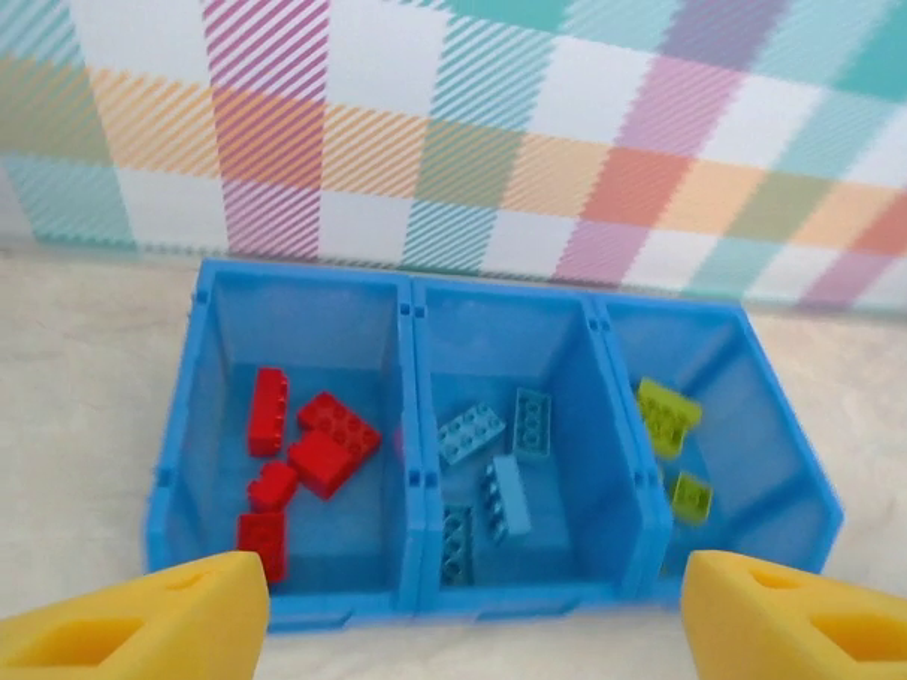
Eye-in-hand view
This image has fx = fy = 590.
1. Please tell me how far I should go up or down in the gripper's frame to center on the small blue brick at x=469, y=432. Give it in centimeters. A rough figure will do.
Go 20cm down.
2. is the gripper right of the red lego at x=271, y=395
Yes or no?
yes
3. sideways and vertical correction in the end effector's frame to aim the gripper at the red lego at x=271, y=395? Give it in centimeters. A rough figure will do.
Move 15cm left and 15cm down.
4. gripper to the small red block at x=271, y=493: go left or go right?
Should be left.
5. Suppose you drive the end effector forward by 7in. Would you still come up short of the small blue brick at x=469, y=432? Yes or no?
yes
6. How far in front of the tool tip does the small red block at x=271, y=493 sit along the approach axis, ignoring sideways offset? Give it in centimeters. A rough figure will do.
About 26cm, forward only.
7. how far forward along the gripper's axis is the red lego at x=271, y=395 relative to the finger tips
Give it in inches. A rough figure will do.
Close to 13in.
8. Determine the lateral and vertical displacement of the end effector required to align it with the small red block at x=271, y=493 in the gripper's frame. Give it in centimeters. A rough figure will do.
Move 14cm left and 19cm down.
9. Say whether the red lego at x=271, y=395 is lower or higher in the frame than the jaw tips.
In the frame, the red lego at x=271, y=395 appears higher than the jaw tips.
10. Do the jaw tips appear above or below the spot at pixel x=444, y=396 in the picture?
In the picture, the jaw tips are below the spot at pixel x=444, y=396.
